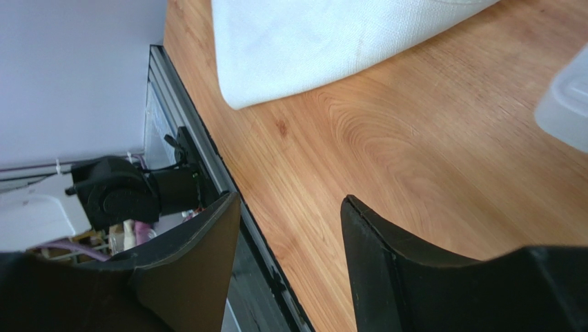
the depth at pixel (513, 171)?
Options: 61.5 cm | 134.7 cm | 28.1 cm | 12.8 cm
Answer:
12.8 cm
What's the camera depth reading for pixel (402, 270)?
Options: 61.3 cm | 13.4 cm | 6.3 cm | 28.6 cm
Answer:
6.3 cm
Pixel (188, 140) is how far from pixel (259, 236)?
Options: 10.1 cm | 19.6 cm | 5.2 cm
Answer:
19.6 cm
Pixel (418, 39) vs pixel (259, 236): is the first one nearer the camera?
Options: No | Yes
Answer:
Yes
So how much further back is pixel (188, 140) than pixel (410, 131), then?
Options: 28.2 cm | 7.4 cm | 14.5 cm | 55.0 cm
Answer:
28.2 cm
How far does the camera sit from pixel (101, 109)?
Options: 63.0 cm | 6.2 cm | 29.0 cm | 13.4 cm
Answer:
63.0 cm
